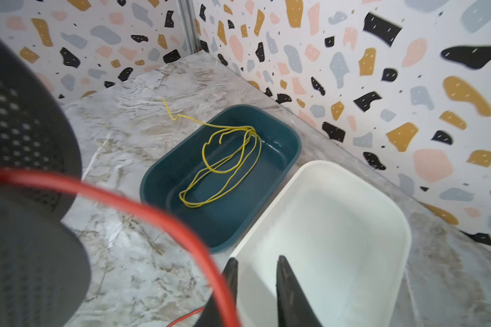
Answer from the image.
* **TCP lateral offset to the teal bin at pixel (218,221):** left by 6 centimetres
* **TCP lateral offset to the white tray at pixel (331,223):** right by 13 centimetres
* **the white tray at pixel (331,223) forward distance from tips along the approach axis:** 17 centimetres
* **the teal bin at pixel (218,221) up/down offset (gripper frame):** down by 13 centimetres
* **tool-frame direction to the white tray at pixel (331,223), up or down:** down
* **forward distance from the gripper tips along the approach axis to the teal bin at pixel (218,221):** 16 centimetres
